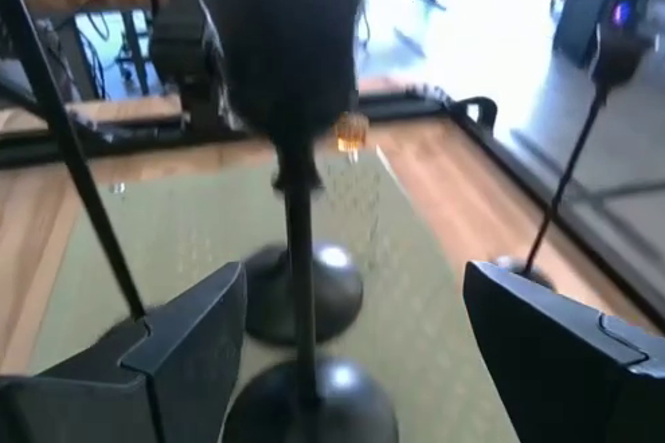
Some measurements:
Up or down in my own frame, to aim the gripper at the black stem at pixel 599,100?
up

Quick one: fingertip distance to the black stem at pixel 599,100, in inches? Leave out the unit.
10.1

